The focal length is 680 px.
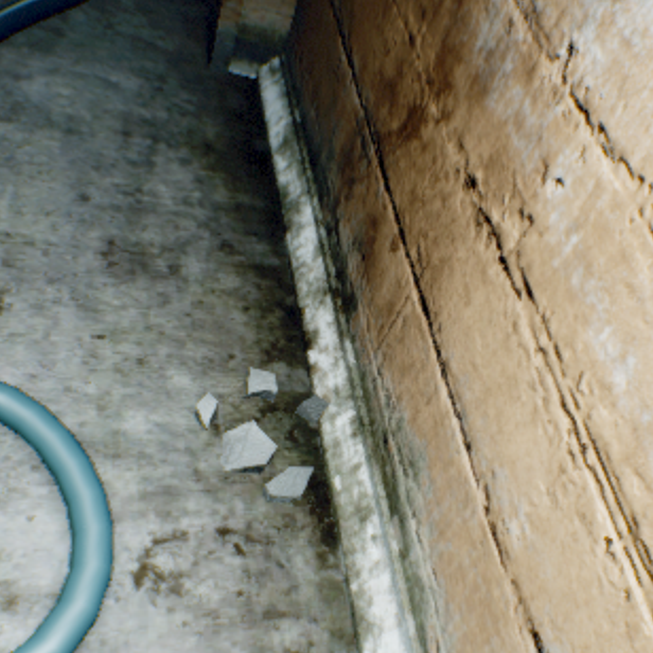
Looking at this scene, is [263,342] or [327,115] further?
[327,115]

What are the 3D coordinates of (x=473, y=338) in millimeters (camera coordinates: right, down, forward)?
(333, 29, 1483)

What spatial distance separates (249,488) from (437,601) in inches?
25.7

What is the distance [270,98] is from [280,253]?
91cm

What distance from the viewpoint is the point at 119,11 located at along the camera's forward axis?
3344 mm

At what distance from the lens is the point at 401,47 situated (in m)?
2.00

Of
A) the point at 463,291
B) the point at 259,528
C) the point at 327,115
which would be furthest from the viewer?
the point at 327,115

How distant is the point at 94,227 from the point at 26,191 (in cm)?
24

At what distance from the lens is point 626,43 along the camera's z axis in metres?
1.12

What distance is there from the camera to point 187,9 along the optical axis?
140 inches

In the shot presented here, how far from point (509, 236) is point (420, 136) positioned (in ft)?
1.82

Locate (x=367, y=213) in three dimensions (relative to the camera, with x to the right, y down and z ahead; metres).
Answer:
(0.14, -0.34, 2.14)

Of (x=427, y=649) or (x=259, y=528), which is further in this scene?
(x=259, y=528)

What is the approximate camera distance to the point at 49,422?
1.80 m

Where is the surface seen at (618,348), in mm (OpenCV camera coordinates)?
(478, 38, 1058)

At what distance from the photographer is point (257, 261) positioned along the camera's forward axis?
255 centimetres

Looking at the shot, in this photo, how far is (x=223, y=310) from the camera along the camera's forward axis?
2347 millimetres

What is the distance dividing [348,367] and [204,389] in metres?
0.44

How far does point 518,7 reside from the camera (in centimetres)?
144

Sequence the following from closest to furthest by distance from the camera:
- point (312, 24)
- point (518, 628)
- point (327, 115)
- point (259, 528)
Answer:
point (518, 628) → point (259, 528) → point (327, 115) → point (312, 24)

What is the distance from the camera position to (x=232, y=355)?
223 cm

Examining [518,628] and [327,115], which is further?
[327,115]

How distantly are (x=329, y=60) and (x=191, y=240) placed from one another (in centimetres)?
84
